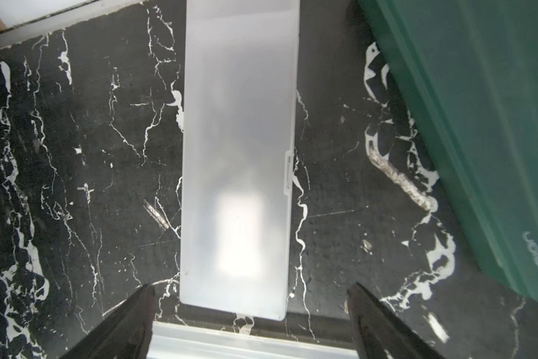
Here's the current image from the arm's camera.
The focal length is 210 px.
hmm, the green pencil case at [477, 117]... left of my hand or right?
Right, that's it.
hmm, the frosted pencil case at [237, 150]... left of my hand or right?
Left, that's it.
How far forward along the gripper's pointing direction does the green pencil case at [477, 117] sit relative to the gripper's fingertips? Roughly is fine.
About 5 centimeters.
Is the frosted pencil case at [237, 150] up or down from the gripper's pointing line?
It's up.
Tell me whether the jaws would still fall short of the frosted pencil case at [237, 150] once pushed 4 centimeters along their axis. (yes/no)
Yes.
